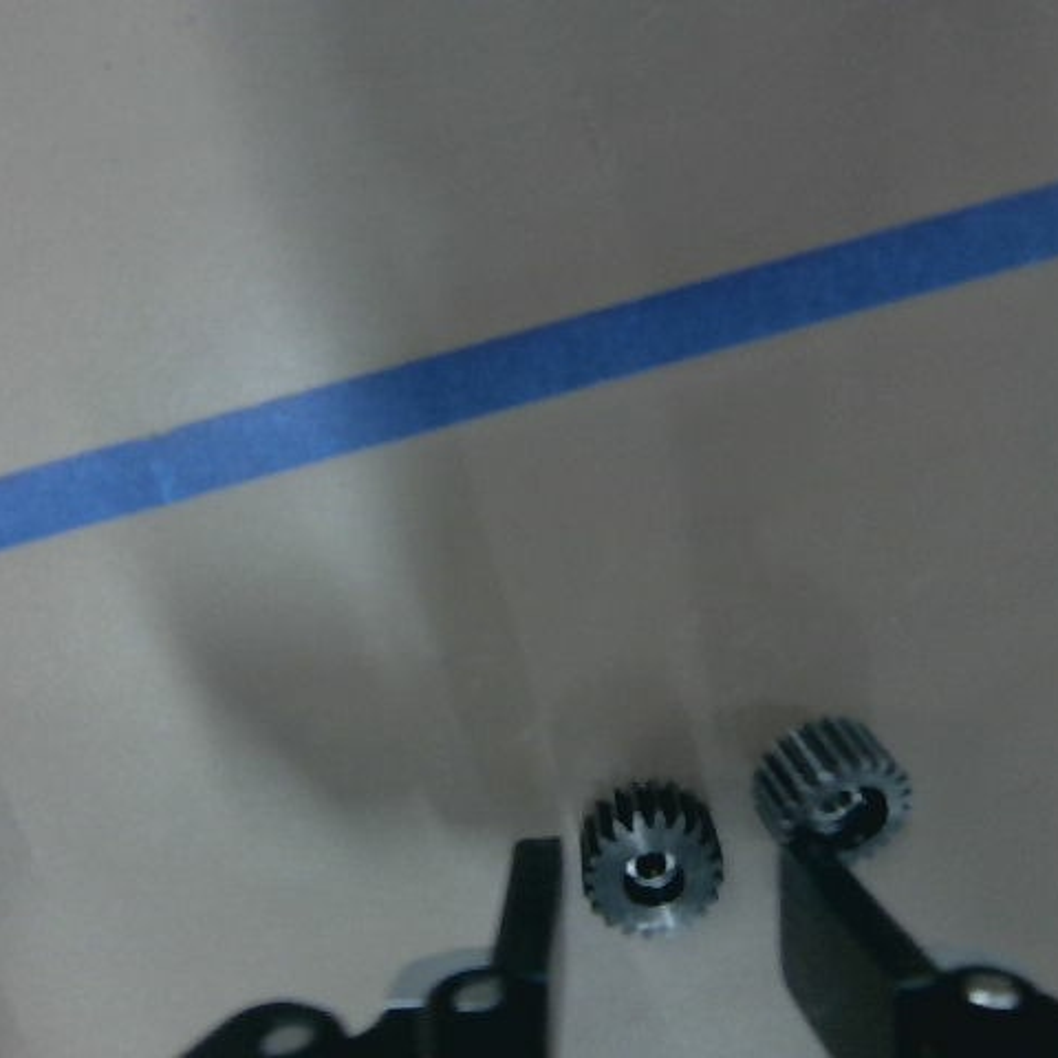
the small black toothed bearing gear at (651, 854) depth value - 15.6 cm
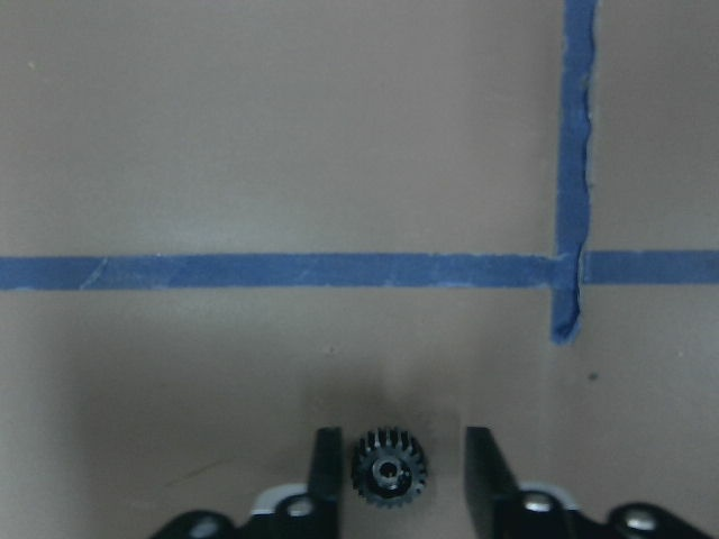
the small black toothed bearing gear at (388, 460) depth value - 15.4 cm
